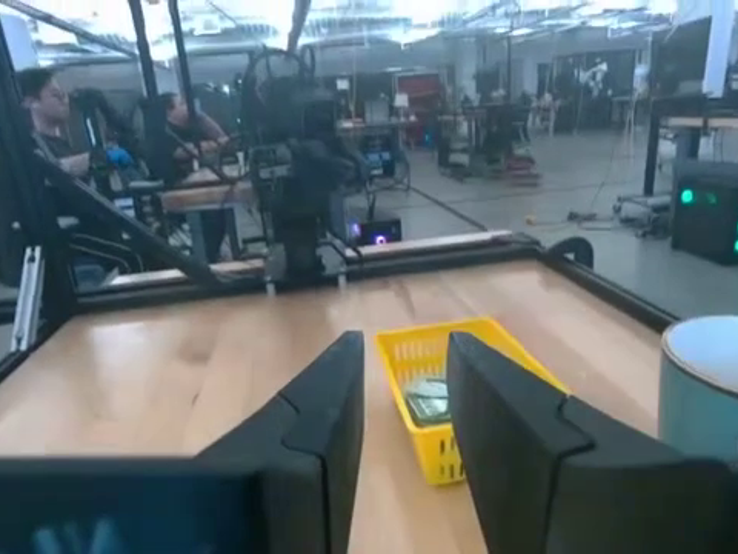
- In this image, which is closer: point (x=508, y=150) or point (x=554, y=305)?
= point (x=554, y=305)
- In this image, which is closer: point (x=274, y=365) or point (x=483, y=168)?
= point (x=274, y=365)
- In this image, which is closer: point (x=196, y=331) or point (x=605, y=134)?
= point (x=196, y=331)
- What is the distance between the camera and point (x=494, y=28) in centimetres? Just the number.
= 430
